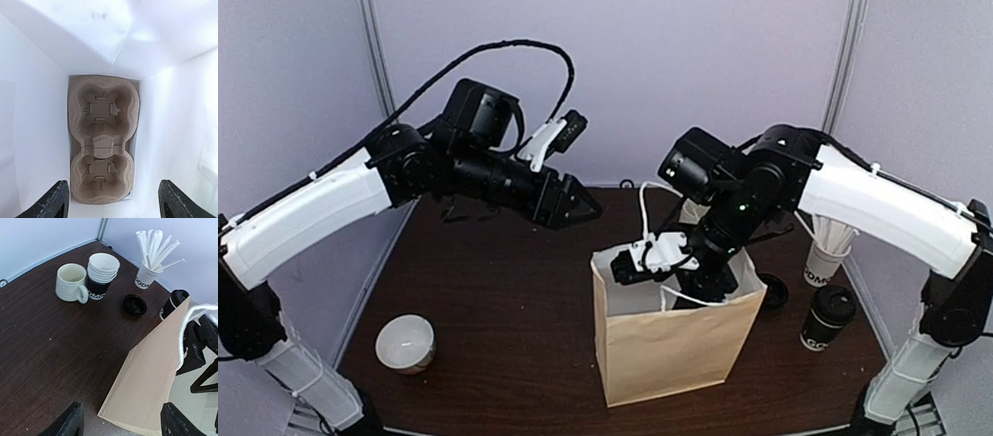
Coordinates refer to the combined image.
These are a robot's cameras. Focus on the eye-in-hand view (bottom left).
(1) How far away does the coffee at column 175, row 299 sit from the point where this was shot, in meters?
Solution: 0.457
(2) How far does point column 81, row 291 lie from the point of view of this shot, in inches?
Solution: 17.8
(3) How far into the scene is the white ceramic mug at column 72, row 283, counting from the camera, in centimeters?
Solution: 42.4
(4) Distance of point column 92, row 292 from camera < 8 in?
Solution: No
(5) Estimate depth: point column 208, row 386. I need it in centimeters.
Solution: 18.6
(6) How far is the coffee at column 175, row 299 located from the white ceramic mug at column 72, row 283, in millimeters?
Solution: 328
